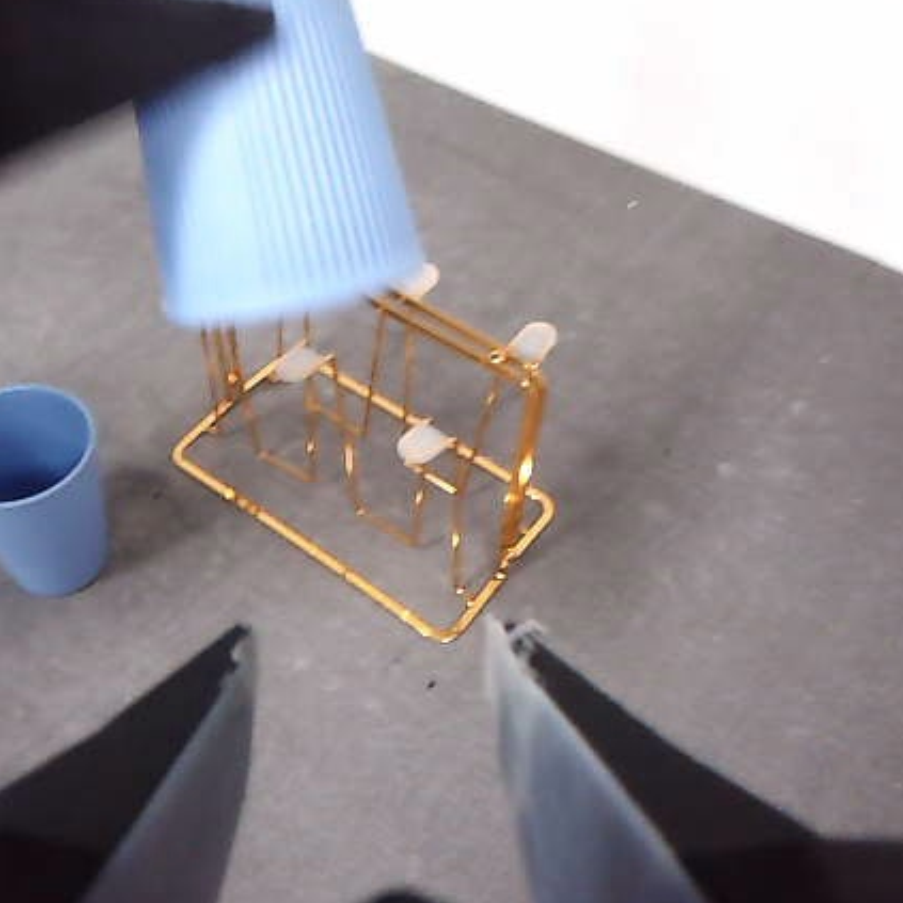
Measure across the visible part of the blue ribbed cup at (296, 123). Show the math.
Actual size ≈ 6.7 cm
Opposite edges: (145, 143), (382, 112)
Size in pixels = √((382 - 145)² + (143 - 112)²) = 239 px
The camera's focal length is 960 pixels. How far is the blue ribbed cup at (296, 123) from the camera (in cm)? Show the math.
Depth = focal length · actual size / size in pixels = 960 · 6.7 / 239 = 26.9 cm
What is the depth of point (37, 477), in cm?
57.3
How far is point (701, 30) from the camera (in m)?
0.759
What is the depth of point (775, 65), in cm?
74.1
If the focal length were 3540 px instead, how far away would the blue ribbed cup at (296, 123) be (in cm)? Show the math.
Depth = focal length · actual size / size in pixels = 3540 · 6.7 / 239 = 99.2 cm
